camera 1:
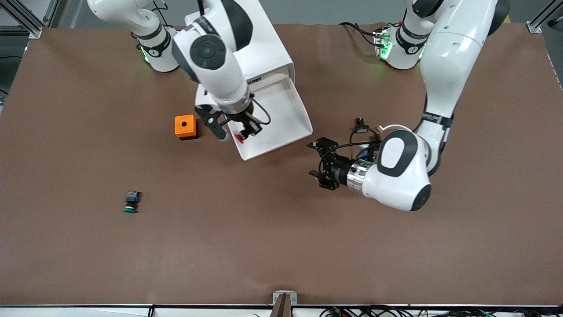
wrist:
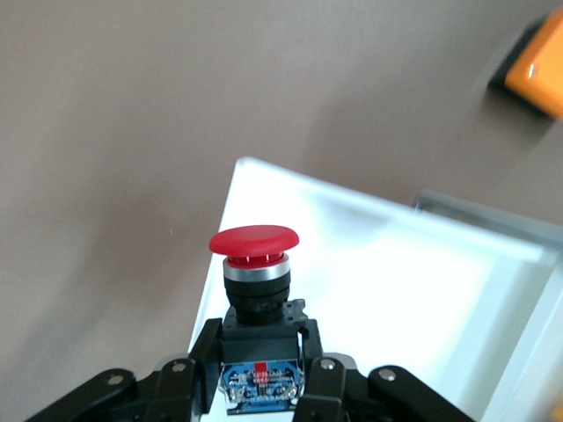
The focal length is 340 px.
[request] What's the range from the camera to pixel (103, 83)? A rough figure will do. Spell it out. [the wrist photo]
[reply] three hundred eighty-three millimetres
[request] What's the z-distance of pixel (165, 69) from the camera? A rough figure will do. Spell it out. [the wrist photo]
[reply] three hundred seventy-eight millimetres
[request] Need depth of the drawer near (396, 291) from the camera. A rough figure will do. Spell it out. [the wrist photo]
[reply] three hundred sixteen millimetres
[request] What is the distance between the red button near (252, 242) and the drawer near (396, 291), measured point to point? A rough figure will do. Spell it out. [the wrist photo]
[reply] two hundred nineteen millimetres
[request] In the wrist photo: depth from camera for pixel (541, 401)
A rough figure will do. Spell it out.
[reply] three hundred eighty-five millimetres
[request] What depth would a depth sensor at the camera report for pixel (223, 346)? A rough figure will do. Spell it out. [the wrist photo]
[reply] one hundred forty-one millimetres
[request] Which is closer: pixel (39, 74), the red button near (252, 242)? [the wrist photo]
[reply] the red button near (252, 242)
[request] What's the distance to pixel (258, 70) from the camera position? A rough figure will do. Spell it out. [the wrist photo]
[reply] three hundred seventy-six millimetres
